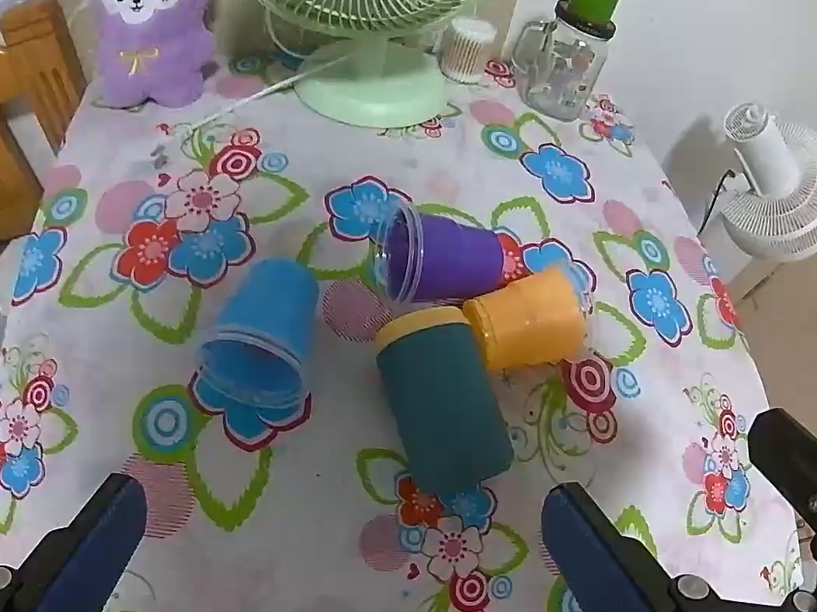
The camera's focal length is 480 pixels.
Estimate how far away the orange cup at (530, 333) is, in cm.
33.1
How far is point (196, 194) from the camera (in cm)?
40.9
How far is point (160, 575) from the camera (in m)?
0.270
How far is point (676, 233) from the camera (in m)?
0.432
